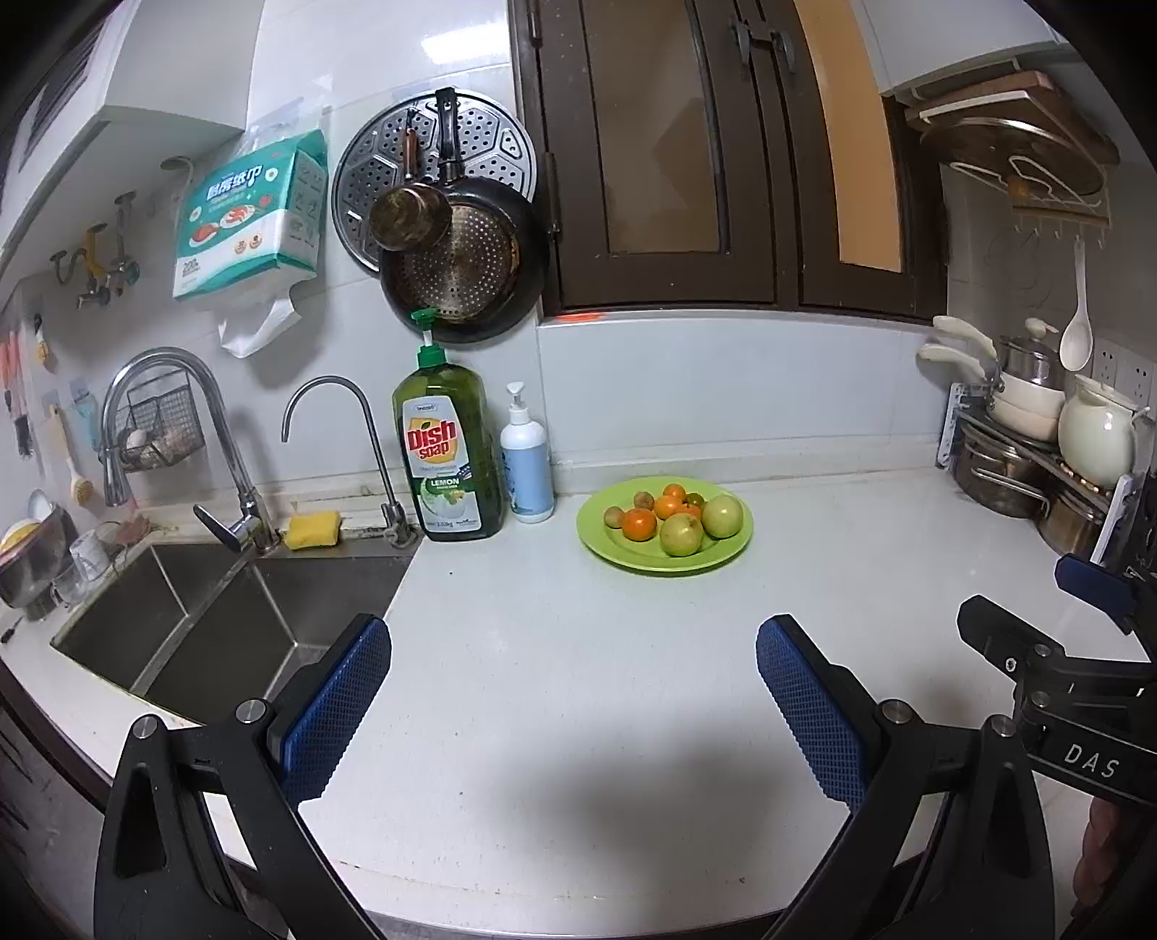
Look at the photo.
### To centre the steel sink near (218,622) in the frame, would a right or left pan of the camera help?
1) right 2) left
2

### If the image is split into two equal columns numbered 0 and 1 from the right, which holds the steel sink near (218,622), column 0 or column 1?
1) column 0 2) column 1
2

